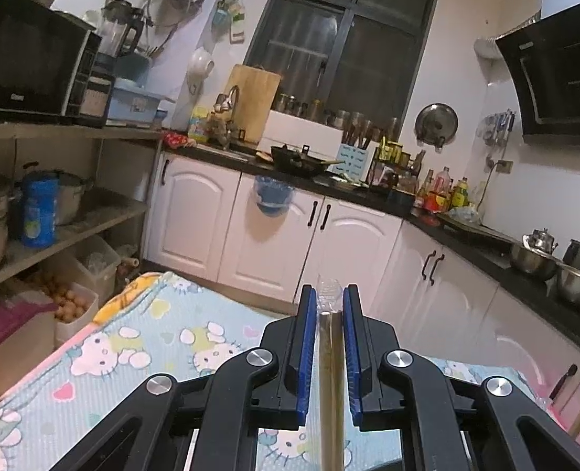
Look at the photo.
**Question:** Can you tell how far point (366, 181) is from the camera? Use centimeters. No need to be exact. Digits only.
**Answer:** 198

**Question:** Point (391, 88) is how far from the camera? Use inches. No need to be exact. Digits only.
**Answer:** 77

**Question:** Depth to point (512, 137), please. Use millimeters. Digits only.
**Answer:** 1497

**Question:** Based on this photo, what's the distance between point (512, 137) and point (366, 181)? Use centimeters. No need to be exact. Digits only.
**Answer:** 96

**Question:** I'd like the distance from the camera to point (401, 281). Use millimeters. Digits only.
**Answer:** 1386

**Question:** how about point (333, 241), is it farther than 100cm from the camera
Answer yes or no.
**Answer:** yes

